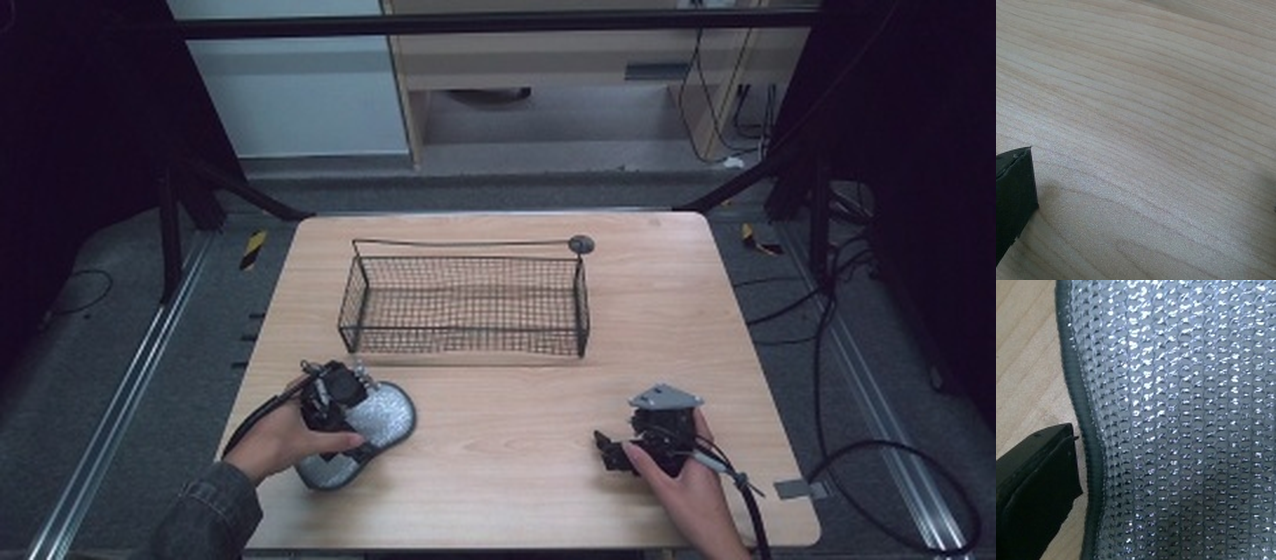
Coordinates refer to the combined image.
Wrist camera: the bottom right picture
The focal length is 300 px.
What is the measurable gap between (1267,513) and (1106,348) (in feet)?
0.206

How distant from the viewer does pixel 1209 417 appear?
0.077 metres

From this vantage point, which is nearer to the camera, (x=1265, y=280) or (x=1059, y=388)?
(x=1265, y=280)

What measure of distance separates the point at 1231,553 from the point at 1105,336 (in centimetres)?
7.0

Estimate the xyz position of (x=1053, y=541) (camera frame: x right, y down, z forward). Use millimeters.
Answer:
(-28, 43, 109)

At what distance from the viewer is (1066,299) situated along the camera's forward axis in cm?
8.0

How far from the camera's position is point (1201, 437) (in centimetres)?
7.8

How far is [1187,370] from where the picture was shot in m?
0.076

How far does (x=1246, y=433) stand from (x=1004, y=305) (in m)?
0.093

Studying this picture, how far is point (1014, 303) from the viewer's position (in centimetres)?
10.9

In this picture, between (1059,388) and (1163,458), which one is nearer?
(1163,458)

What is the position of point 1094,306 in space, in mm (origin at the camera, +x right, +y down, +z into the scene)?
(-10, -29, 77)

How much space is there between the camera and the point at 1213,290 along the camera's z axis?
73 millimetres

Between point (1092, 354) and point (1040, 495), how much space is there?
37 mm

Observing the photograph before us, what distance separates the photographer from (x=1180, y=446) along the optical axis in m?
0.079

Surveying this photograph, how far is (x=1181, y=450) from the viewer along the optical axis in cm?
7.9

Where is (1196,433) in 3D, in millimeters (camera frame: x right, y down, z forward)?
(16, 3, 78)

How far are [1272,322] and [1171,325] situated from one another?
0.086 feet

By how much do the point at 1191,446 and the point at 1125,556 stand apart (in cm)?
3.7

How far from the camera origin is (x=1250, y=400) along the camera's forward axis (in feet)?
0.247
